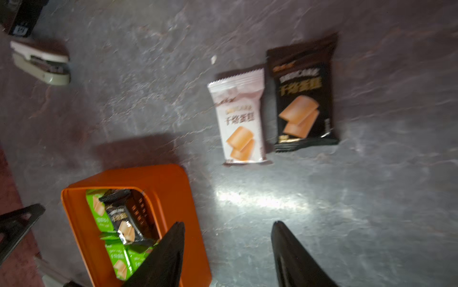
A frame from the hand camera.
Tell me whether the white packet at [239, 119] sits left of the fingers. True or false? False.
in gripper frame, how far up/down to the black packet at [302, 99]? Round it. Up by 0.06 m.
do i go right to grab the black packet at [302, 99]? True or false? True.
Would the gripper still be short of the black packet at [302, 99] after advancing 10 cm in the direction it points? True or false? False.
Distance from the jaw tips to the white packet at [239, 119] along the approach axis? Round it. About 0.09 m.
